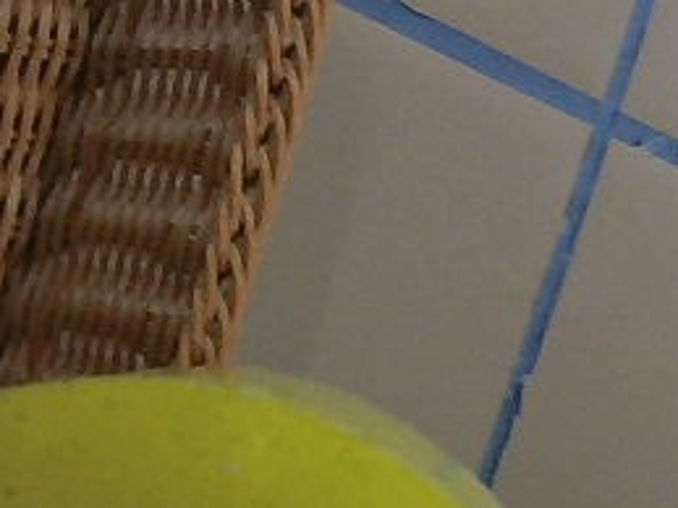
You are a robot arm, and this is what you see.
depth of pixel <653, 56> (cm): 45.9
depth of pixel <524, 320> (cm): 45.2
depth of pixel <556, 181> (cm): 44.6
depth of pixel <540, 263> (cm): 45.1
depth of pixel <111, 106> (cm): 32.5
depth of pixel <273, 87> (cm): 30.0
